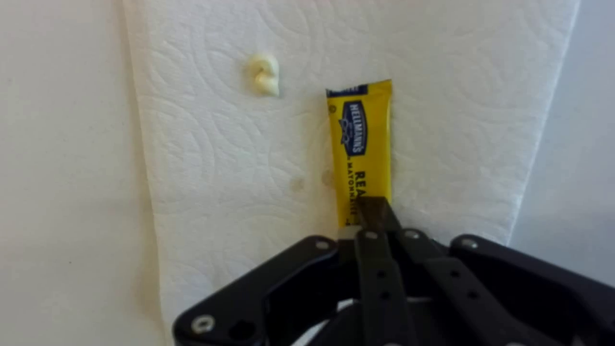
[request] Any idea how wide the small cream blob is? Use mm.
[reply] 13 millimetres
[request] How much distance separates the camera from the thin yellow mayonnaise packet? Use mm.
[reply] 154 millimetres
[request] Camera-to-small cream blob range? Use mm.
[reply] 154 millimetres
